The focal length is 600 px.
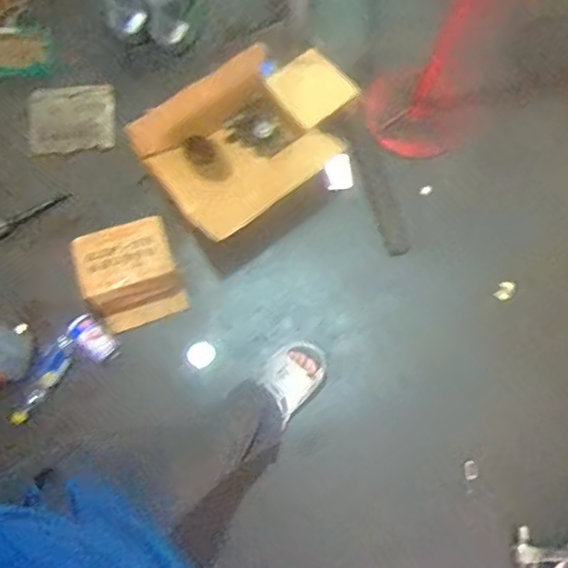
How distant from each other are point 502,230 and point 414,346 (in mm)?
436

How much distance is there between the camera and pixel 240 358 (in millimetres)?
1593

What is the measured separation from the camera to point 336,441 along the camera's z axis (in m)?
1.603

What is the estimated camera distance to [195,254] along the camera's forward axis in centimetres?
168.0

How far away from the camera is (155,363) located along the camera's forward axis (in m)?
1.606

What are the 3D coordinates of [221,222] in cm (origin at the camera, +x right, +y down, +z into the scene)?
(-16.9, -16.7, 163.5)

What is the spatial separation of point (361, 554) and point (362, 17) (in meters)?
1.502

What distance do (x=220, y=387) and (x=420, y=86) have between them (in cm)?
100.7

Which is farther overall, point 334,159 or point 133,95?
point 133,95

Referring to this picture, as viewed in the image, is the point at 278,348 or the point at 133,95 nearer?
the point at 278,348

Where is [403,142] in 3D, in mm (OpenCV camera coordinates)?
(338, -401, 1703)

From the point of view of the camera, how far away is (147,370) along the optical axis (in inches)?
63.02

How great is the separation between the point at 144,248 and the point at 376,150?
69.7 centimetres

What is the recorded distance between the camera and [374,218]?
65.39 inches

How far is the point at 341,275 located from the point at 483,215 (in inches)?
18.12

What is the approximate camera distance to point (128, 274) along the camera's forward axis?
152.9cm

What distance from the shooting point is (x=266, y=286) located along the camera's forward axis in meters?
1.665

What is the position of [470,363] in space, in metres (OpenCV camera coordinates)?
(0.503, 0.215, 1.620)

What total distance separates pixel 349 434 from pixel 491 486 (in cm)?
37.3

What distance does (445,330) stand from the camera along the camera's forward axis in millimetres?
1644
